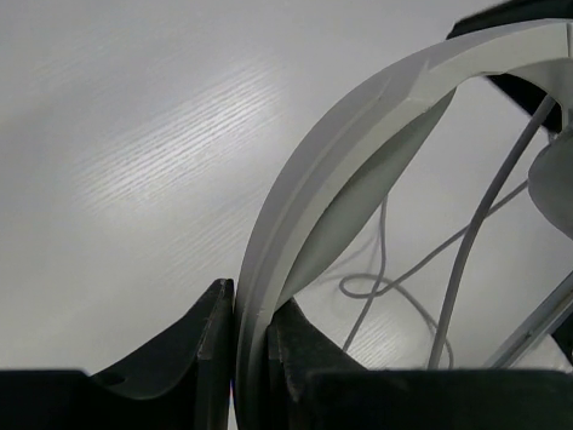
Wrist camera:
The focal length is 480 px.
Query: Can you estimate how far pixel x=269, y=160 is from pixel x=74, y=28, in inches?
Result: My estimate is 8 inches.
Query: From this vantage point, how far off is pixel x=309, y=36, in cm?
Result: Estimated at 50 centimetres.
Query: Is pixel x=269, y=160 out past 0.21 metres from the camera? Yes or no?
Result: yes
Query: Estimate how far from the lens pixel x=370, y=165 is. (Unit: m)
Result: 0.11 metres from the camera.
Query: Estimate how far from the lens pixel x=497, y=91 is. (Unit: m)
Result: 0.56 metres or so.
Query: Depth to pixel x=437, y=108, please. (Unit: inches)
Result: About 5 inches from the camera.
